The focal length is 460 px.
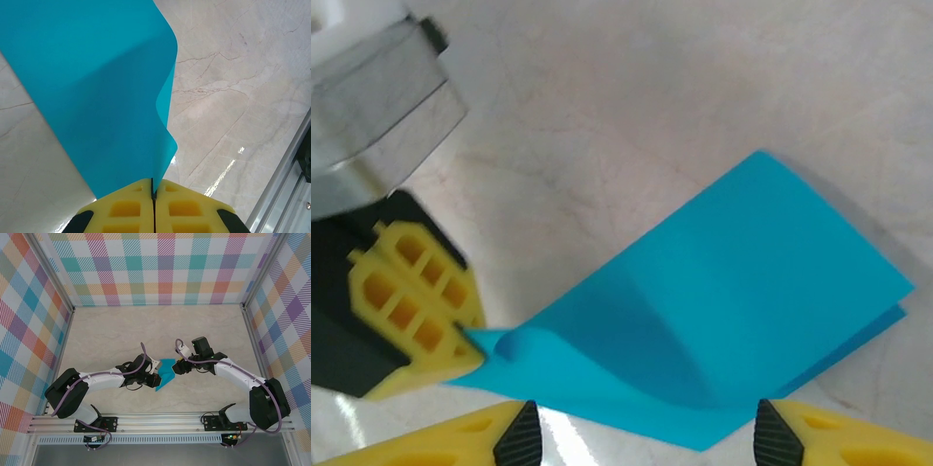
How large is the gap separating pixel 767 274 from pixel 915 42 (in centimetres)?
12.5

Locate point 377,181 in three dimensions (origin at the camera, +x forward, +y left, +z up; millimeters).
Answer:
(96, 50, 10)

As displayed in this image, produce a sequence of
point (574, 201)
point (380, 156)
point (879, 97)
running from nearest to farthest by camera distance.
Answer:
point (380, 156), point (879, 97), point (574, 201)

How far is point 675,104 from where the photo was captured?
24.0 centimetres

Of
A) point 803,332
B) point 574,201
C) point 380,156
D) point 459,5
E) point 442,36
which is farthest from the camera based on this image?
point 459,5

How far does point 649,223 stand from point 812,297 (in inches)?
3.25

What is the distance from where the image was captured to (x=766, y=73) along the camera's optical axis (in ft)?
0.74

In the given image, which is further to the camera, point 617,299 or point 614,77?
point 614,77

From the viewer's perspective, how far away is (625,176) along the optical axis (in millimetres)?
238

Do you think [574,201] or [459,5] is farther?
[459,5]

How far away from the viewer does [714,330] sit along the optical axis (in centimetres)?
19.2

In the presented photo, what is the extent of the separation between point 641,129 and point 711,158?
0.04 metres

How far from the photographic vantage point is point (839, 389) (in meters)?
0.17

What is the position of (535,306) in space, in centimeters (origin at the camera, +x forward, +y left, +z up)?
(23.4, 4.4, -3.8)

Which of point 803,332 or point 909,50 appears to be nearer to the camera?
point 803,332

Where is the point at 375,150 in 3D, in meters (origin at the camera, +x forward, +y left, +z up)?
(0.094, 0.049, 0.016)

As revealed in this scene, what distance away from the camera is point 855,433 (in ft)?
0.23

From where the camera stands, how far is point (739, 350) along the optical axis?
18.5cm

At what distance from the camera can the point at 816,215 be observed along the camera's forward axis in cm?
19.3

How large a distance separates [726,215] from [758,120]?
0.05m

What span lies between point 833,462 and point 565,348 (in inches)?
4.51

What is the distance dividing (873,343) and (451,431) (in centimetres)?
15.8

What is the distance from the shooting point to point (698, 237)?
0.21 m
